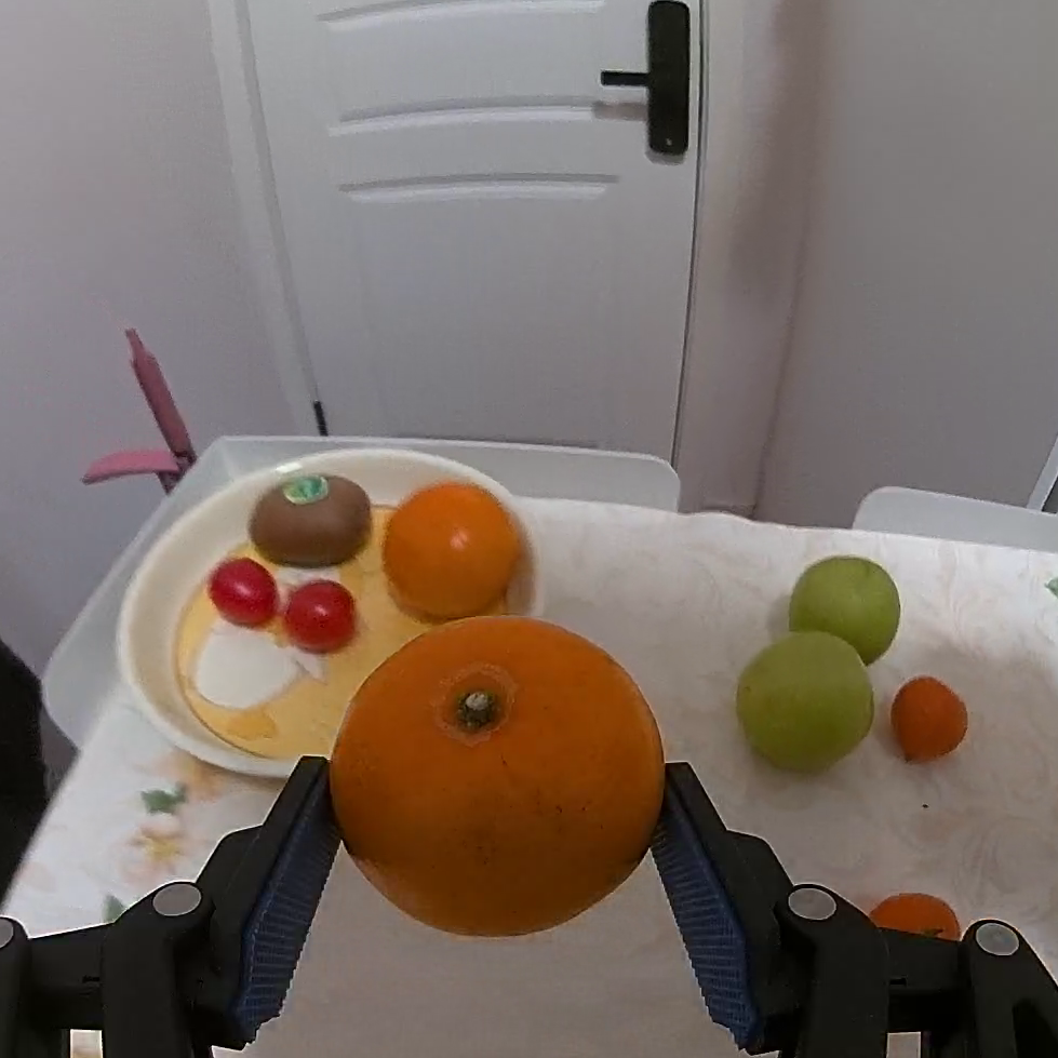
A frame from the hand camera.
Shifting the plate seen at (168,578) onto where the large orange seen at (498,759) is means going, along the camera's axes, 163 millimeters right, 33 millimeters down and 211 millimeters back.
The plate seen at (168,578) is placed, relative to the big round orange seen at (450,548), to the left in this shot.
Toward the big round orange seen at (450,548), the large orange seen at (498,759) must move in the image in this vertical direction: up.
